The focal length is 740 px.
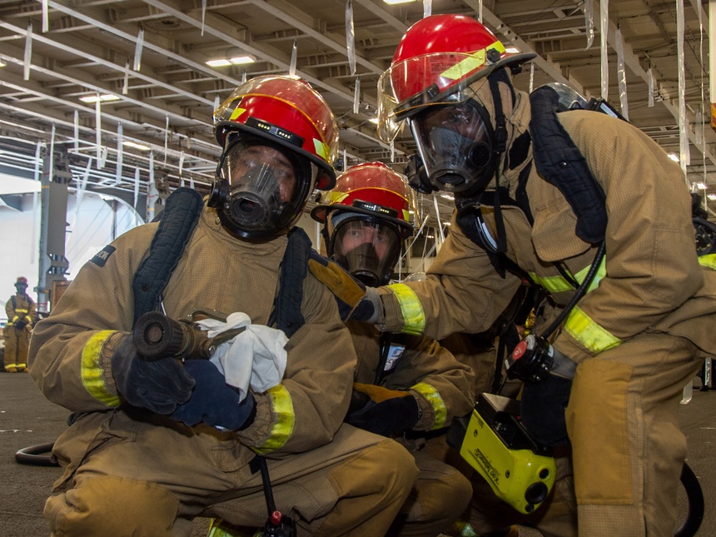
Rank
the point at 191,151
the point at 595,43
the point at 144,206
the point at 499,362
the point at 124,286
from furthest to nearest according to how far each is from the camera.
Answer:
1. the point at 144,206
2. the point at 191,151
3. the point at 595,43
4. the point at 499,362
5. the point at 124,286

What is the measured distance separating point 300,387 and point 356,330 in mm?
817

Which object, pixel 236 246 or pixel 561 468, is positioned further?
pixel 561 468

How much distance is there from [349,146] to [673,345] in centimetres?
1380

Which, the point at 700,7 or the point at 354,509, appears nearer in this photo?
the point at 354,509

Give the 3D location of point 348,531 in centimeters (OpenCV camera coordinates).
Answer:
(-3, 69, 194)

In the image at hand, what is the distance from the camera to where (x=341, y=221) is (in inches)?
124

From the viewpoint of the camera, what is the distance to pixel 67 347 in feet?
5.53

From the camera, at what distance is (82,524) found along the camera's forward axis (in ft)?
5.01

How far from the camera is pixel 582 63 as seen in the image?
10215 millimetres

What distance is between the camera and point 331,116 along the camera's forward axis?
2.40m

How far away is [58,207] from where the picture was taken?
14.0 meters

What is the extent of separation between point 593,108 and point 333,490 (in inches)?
50.2

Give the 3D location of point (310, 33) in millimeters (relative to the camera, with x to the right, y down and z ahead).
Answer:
(-577, -2828, 8883)

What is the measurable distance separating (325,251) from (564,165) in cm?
156

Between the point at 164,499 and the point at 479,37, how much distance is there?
5.05ft

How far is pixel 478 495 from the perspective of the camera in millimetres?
2890

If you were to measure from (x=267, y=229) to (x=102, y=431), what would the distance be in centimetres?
68

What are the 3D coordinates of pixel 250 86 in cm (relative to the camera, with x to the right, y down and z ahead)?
(-34, -57, 231)

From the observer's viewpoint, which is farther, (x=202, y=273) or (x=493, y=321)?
(x=493, y=321)

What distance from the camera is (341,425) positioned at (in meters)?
2.11

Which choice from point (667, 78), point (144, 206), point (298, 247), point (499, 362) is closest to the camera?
point (298, 247)

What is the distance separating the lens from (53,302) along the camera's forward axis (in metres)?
13.9
